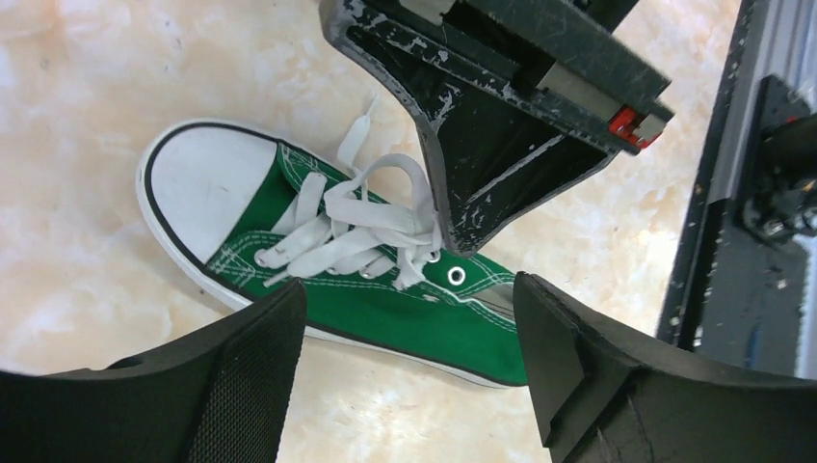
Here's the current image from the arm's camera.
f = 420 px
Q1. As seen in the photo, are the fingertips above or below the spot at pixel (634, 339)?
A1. In the photo, the fingertips are above the spot at pixel (634, 339).

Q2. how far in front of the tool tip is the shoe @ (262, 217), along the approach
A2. 5.6 centimeters along the approach axis.

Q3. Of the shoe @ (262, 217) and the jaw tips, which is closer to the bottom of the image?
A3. The jaw tips are closer to the bottom edge than the shoe @ (262, 217).

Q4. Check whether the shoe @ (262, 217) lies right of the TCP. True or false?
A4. False

